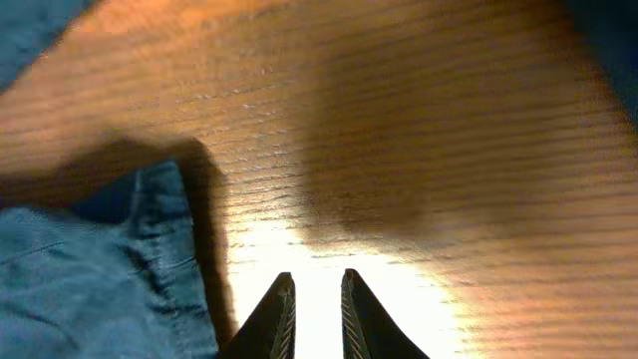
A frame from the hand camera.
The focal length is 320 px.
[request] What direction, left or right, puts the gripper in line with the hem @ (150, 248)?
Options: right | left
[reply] left
